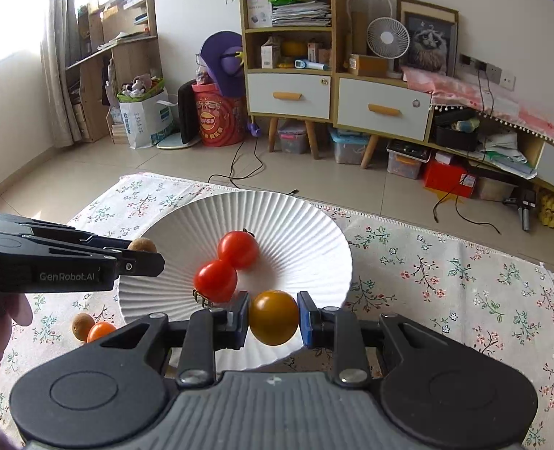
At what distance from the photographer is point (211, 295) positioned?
21.1cm

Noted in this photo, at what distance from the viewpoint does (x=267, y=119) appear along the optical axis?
1161mm

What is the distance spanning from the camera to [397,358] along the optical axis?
60 millimetres

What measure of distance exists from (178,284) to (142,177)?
0.951 ft

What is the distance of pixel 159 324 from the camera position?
0.263 ft

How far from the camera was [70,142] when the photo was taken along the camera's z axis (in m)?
1.597

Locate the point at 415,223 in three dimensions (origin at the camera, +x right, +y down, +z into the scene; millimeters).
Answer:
(464, -8, 822)

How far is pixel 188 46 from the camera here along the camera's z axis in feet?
4.069

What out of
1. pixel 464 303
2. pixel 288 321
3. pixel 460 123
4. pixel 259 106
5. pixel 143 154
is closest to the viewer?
pixel 288 321

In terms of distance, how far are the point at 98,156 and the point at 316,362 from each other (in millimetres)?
1831

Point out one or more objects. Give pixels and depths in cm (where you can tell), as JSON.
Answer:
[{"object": "tan longan", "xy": [142, 245]}, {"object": "cloth", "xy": [438, 279], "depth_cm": 24.7}, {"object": "small orange tomato", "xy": [100, 331]}, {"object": "orange-yellow tomato", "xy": [273, 317], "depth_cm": 12.5}, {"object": "white ribbed plate", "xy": [304, 221], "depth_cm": 26.9}]

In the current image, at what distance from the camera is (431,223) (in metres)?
0.818

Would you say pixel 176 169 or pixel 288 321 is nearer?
pixel 288 321

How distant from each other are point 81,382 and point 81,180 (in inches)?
62.98

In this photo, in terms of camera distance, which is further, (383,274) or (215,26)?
(215,26)

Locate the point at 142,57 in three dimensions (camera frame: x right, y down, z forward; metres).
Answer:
(-0.849, -1.079, 1.319)

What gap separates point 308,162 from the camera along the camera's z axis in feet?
3.787
